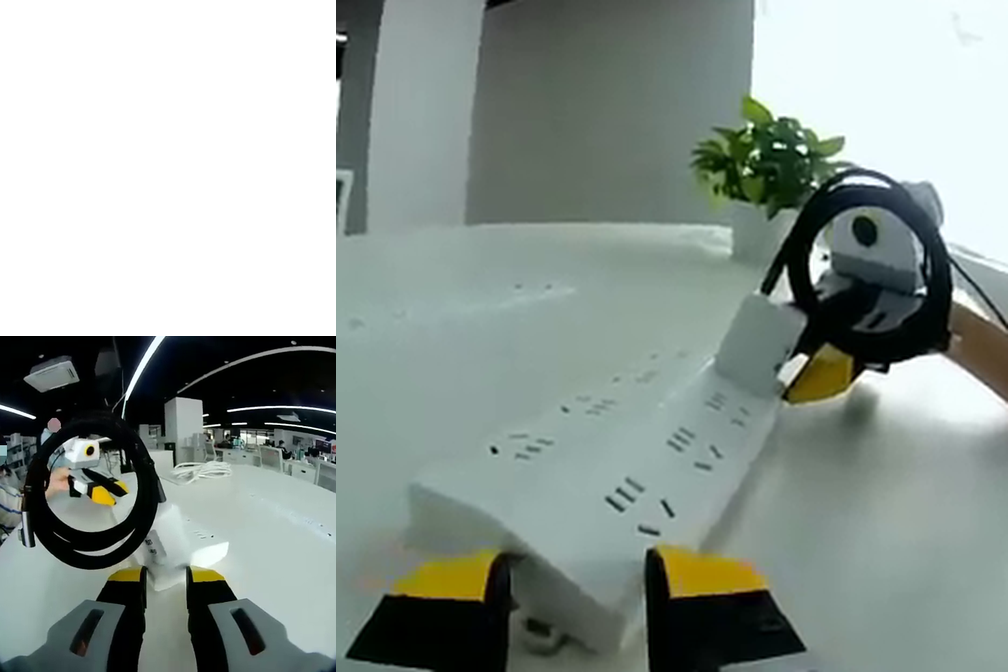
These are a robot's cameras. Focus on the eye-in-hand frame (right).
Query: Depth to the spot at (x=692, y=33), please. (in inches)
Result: Close to 89.4 inches.
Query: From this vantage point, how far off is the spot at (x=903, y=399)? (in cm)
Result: It's about 36.1 centimeters away.
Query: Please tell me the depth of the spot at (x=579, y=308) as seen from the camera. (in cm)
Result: It's 44.2 centimeters away.
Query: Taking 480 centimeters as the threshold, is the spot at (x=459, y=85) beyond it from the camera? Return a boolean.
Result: false
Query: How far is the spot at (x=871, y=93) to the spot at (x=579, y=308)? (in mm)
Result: About 2211 millimeters.
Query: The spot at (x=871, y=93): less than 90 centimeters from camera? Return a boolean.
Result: false
